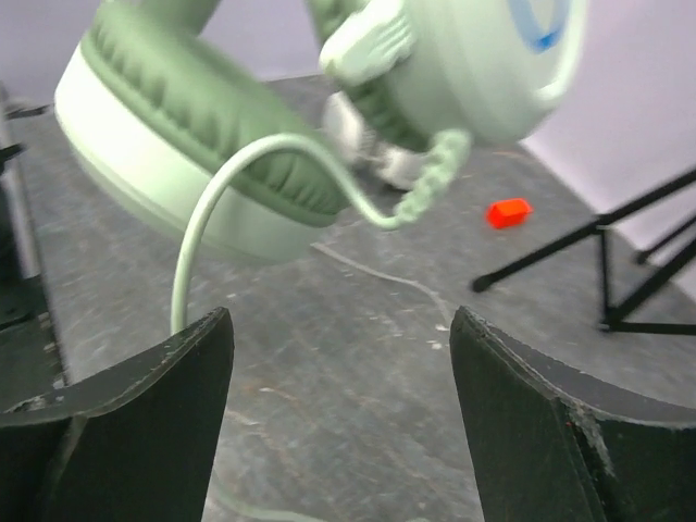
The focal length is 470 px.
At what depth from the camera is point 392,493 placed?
1.295 feet

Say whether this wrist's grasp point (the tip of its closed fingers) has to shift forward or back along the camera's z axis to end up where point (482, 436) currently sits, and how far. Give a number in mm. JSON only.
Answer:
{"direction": "back", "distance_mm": 34}

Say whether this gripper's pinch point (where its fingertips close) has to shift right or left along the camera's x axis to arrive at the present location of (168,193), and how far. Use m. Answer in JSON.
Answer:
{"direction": "left", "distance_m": 0.047}

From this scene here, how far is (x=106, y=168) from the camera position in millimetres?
129

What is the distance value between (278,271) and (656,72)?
548mm

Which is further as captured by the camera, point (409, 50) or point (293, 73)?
point (293, 73)

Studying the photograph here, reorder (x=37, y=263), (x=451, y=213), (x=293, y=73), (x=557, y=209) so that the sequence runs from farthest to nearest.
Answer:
(x=293, y=73) > (x=557, y=209) > (x=451, y=213) > (x=37, y=263)

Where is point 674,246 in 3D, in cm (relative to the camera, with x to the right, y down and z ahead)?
(44.8, -2.0, 63.9)

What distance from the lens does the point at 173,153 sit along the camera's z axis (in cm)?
12.3

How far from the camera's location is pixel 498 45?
0.338 ft

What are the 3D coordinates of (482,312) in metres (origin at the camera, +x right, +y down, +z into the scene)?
(0.153, 0.059, 0.536)

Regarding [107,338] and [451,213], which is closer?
[107,338]

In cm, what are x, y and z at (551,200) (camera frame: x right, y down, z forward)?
(30.2, -8.9, 69.5)

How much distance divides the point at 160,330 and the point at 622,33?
687mm

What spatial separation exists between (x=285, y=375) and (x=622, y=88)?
1.949 feet

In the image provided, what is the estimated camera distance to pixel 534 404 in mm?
84

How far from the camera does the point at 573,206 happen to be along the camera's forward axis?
696mm

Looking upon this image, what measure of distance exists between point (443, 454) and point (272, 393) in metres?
0.165

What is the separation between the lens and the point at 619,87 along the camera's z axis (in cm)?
64.8

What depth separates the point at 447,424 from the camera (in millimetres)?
443

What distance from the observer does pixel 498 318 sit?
21.08 inches

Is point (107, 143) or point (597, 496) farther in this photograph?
point (107, 143)

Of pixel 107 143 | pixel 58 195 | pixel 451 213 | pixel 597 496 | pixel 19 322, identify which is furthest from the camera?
pixel 451 213

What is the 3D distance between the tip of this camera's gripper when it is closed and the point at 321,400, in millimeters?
309

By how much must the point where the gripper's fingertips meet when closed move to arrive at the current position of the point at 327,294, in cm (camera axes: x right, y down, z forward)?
(-2.0, 1.9, 36.6)

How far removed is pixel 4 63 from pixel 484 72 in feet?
2.501

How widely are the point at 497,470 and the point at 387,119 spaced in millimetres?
88
